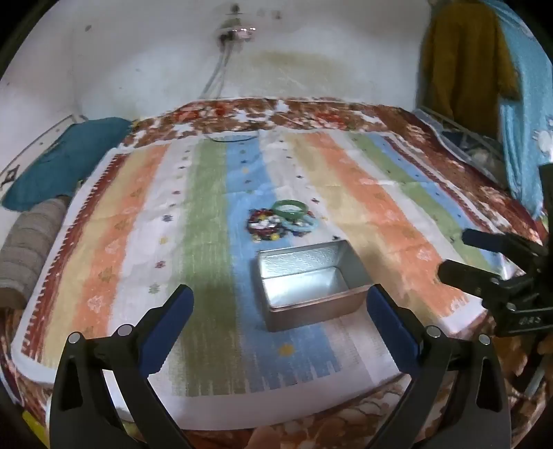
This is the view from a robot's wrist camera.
Operator: Camera distance of the point at (386, 368)?
Robot: 0.208 m.
Operator: Camera distance of the point at (148, 266)?
Robot: 0.321 m.
Operator: Camera distance of the point at (417, 151)?
Robot: 0.824 m.
Operator: Camera distance of the point at (221, 83)?
Robot: 0.834 m.
Operator: Camera distance of the point at (412, 200)?
Robot: 0.514 m.
Operator: Camera distance of the point at (275, 336)?
Robot: 0.259 m.
